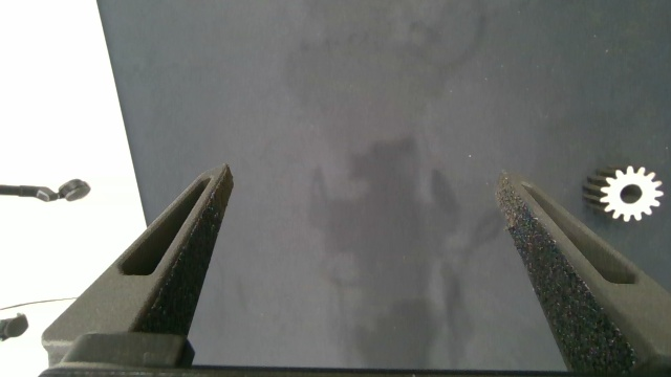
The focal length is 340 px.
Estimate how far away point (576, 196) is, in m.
0.29
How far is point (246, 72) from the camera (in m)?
0.31
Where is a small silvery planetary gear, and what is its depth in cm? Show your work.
Location: (621, 192)
Opposite edges: (620, 167), (625, 221)
Size in the image = sqrt((625 - 620)^2 + (221 - 167)^2) = 54 px
Actual size: about 4.1 cm
Distance = focal length * actual size / size in the image = 340 * 4.1 / 54 = 25.8 cm
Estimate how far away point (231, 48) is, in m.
0.31
